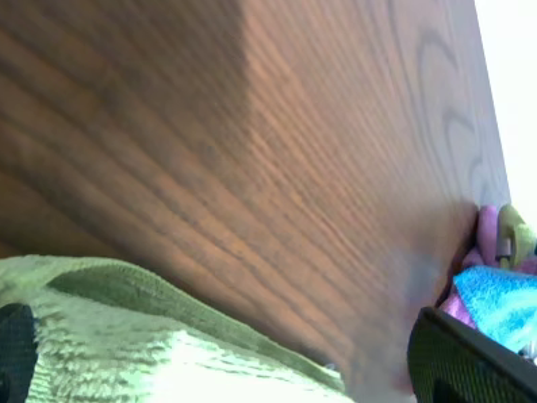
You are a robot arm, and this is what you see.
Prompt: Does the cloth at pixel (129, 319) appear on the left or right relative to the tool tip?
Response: left

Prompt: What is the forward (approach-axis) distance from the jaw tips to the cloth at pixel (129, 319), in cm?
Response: 2.8

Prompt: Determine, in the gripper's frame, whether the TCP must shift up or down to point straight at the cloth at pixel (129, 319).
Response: down

